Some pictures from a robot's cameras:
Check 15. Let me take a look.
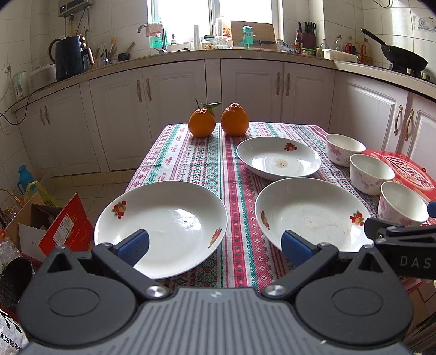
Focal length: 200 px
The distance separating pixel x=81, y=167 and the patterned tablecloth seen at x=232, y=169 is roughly 1.40 metres.
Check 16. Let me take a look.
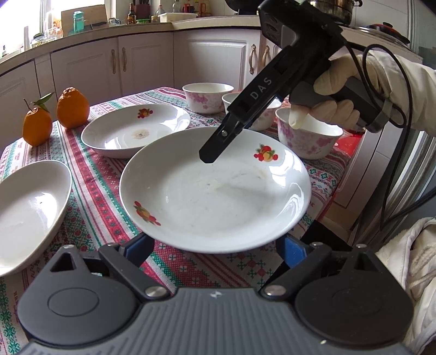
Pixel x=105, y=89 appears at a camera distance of 0.91 metres.
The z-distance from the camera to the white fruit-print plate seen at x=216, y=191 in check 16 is 0.20 metres.
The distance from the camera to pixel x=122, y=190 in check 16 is 0.15 metres.
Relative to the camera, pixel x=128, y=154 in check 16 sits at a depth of 0.24 metres.
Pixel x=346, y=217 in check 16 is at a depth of 0.83 metres.
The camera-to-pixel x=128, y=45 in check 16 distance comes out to 0.86 metres.
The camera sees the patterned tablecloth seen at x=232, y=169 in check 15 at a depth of 0.42 metres.
